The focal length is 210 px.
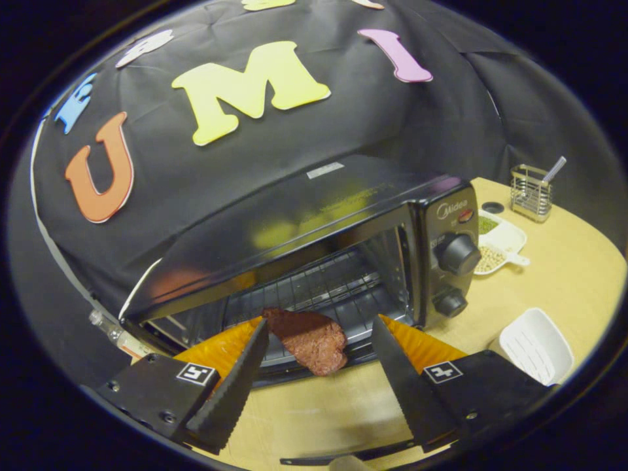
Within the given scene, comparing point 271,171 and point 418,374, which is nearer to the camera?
point 418,374

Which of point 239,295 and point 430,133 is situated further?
point 430,133

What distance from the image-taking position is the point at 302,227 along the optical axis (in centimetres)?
13.5

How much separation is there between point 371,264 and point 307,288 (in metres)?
0.101

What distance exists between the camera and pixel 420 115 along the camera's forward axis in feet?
1.492

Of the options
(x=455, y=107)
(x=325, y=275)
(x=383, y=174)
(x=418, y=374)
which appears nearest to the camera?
(x=418, y=374)

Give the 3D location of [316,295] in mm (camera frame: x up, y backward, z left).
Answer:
(-95, -283, -3)

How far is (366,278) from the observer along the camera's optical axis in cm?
27.2

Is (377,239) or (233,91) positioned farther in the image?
(233,91)

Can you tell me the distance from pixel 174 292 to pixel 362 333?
193 millimetres

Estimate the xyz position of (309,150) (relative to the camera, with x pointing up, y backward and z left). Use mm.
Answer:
(227, -455, 11)

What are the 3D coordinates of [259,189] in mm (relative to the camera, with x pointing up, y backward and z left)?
(122, -464, 126)

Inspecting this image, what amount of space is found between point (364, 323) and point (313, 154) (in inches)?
16.38

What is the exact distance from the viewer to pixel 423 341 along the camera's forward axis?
0.093m

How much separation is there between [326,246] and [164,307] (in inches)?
5.33

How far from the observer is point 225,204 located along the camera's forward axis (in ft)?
1.492

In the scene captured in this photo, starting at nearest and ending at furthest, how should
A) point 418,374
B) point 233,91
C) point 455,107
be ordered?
point 418,374
point 233,91
point 455,107

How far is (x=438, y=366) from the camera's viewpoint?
61mm

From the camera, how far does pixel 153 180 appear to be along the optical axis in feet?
1.274

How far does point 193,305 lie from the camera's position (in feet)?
0.404

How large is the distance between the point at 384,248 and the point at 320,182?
110mm

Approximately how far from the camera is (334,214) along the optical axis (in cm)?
13.6

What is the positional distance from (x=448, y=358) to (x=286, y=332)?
173 mm
